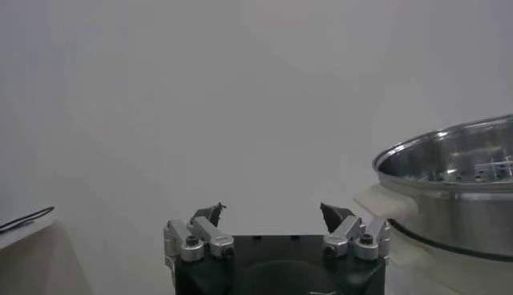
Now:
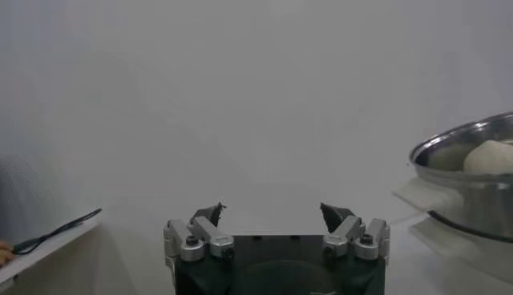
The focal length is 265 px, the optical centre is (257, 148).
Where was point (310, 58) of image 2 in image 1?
[283, 59]
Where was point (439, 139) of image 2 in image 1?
[403, 146]
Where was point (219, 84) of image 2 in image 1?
[188, 81]
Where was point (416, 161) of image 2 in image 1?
[379, 168]
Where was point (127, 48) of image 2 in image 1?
[91, 37]
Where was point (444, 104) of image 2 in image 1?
[413, 113]
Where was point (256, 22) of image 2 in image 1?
[229, 19]
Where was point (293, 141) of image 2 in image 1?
[263, 143]
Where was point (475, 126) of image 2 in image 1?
[437, 135]
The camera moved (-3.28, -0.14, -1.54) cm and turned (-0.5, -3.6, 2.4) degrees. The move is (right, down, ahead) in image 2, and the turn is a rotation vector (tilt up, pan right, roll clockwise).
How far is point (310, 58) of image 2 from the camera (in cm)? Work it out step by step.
In image 1: (283, 59)
Lens distortion: small
Corrected for the turn = (283, 59) rotated by (0.5, 3.6, -2.4) degrees = (296, 54)
Disparity in x = 296 − 310 = -14 px
Pixels from centre = 296 − 257 = 39 px
Depth = (focal length × move right − pixels from centre × move ahead) / disparity = (265 × (-3.28) − 39 × (-1.54)) / (-14) = (-869.2 − (-60.06)) / (-14) = -809.14 / (-14) = 57.8 cm
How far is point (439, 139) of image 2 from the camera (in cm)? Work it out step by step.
In image 1: (403, 146)
Lens distortion: small
Corrected for the turn = (403, 146) rotated by (0.5, 3.6, -2.4) degrees = (425, 137)
Disparity in x = 425 − 439 = -14 px
Pixels from centre = 425 − 257 = 168 px
Depth = (focal length × move right − pixels from centre × move ahead) / disparity = (265 × (-3.28) − 168 × (-1.54)) / (-14) = (-869.2 − (-258.72)) / (-14) = -610.48 / (-14) = 43.6 cm
